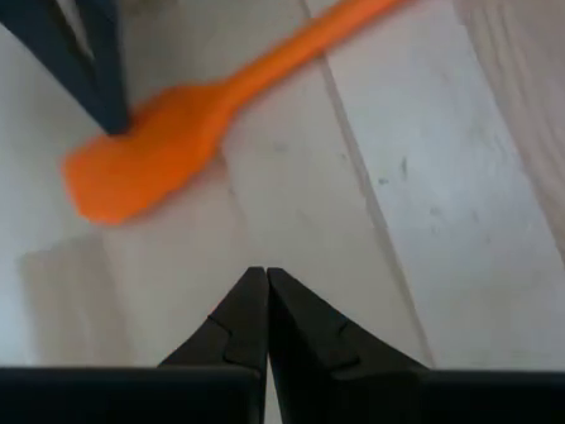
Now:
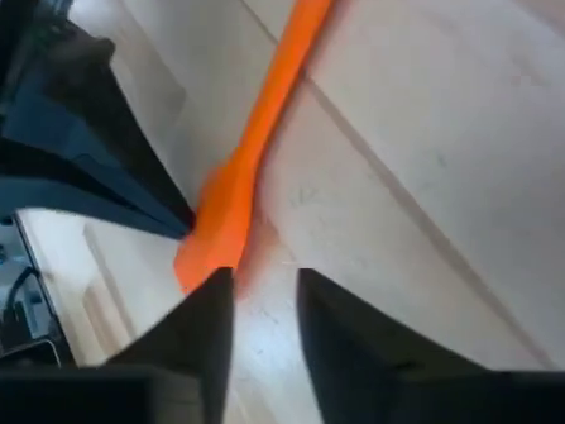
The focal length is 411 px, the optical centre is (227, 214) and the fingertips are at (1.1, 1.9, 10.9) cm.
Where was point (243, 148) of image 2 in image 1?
[231, 85]
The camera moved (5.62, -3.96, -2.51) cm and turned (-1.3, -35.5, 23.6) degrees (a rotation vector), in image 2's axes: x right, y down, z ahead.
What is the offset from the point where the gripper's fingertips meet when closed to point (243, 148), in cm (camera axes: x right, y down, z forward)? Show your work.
Match in image 1: (231, 85)
Lens distortion: small
Corrected for the turn = (231, 85) rotated by (1.3, 35.5, -23.6) degrees = (445, 2)
Shift in x = 445 - 243 = 202 px
Pixels from centre = 445 - 227 = 218 px
Depth = (focal length × move right - pixels from centre × move ahead) / shift = (411 × 5.62 - 218 × (-2.51)) / 202 = (2309.82 - (-547.18)) / 202 = 2857 / 202 = 14.1 cm
Right of the camera = (x - centre x) × depth / focal length = (243 - 227) × 14.1 / 411 = 0.5 cm
Down from the camera = (y - centre y) × depth / focal length = (148 - 214) × 14.1 / 411 = -2.3 cm
Offset = (right, down, depth) - fingertips = (0.5, -2.3, 14.1) - (1.1, 1.9, 10.9) = (-0.6, -4.2, 3.2) cm
Between the fingers? no
